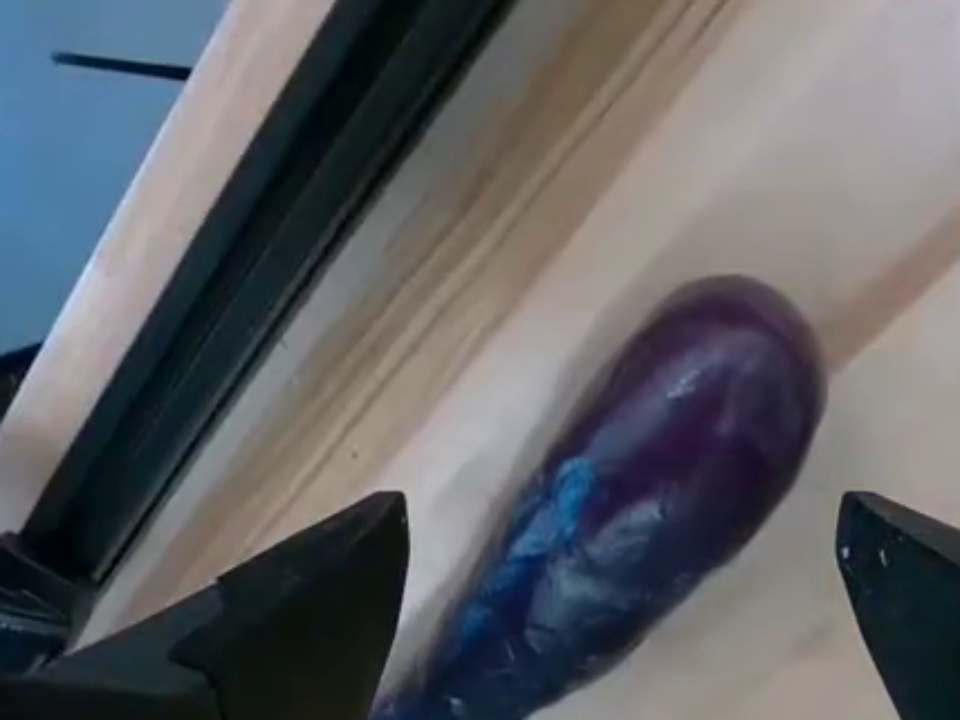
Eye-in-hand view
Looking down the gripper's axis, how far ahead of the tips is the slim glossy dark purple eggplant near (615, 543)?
0.016 meters
